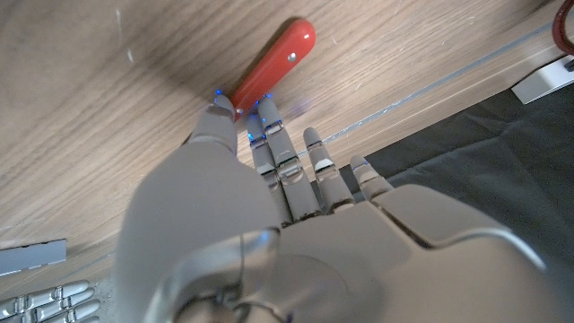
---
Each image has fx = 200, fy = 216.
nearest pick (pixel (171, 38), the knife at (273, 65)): pixel (171, 38)
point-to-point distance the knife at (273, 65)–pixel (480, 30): 22.2 centimetres
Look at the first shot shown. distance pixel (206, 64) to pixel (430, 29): 17.8 centimetres
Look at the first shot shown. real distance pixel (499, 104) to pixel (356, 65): 54.5 centimetres
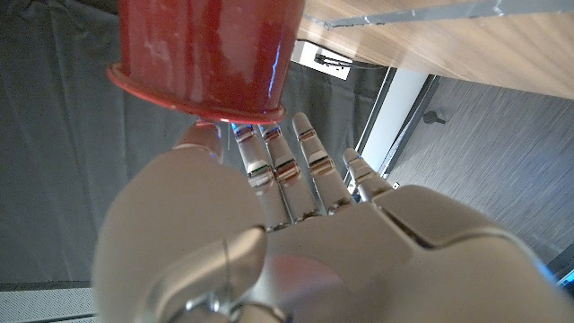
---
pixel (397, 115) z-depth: 164.8 centimetres
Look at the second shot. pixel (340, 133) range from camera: 65.1 centimetres
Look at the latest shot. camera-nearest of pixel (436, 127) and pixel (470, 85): pixel (470, 85)
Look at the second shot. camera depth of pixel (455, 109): 129.2 centimetres
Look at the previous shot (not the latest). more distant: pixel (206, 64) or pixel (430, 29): pixel (430, 29)
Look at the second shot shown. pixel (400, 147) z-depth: 168.3 centimetres
